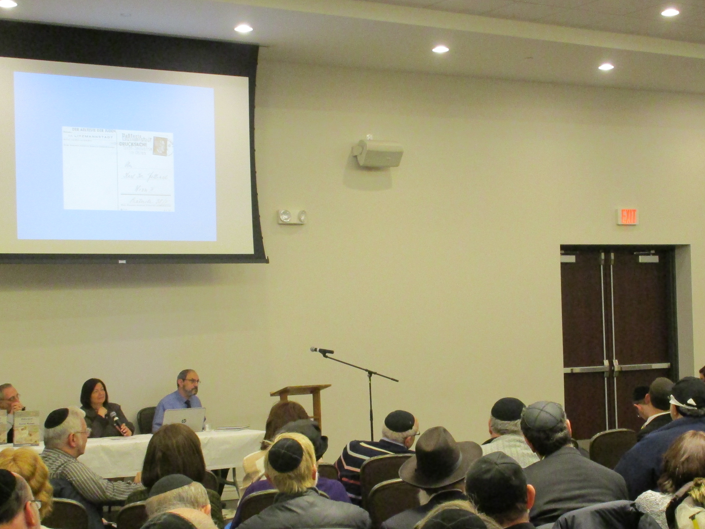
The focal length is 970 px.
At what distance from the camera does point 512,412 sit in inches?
179

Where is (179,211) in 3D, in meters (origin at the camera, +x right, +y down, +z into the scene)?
(-1.36, -0.41, 7.72)

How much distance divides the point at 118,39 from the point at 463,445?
506 cm

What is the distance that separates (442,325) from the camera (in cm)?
899

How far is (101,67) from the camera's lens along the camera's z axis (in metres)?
7.47

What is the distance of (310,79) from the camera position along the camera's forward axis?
8.60 m

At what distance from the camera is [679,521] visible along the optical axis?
9.35 ft

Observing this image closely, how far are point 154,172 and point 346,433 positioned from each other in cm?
280

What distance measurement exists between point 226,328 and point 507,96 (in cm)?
359

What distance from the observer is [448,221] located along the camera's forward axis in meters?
9.08

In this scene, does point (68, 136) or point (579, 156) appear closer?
point (68, 136)

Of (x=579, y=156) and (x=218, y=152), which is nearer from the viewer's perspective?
(x=218, y=152)

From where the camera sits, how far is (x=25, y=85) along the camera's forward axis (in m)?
7.17

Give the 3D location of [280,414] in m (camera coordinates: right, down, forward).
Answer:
(-0.40, 0.83, 5.40)

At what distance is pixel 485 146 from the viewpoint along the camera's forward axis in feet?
30.5

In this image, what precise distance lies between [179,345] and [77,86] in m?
2.15

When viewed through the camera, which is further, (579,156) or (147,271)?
(579,156)

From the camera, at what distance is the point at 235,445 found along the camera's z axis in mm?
6776

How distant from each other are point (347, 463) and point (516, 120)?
544 cm

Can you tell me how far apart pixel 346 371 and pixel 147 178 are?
2.41 meters

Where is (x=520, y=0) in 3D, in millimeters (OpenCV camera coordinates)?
(1271, -1988, 7387)
